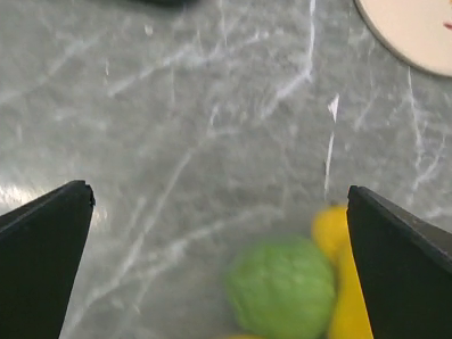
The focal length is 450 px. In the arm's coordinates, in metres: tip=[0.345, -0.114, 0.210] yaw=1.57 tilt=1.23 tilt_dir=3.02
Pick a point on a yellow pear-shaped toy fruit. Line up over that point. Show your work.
Yellow pear-shaped toy fruit: at (330, 229)
Going straight down, the gripper lands at: (142, 245)
Offset right in the image: about 0.120 m
Offset up in the image: about 0.011 m
Image right, in the arm's axes = (cos(yaw), sin(yaw)) = (cos(1.57), sin(1.57)) = (0.001, 1.000)
Image up, in the arm's axes = (-sin(yaw), cos(yaw)) = (-1.000, 0.001)
Move = offset right * image right + offset up * image up = 0.120 * (0.001, 1.000) + 0.011 * (-1.000, 0.001) = (-0.011, 0.120) m
Target = tip + move = (0.345, -0.114) + (-0.011, 0.120) = (0.334, 0.006) m
Distance to move = sqrt((-0.011)^2 + 0.120^2) = 0.121 m
Lined up before moving (within 0.02 m)? 0.121 >= 0.02, so no
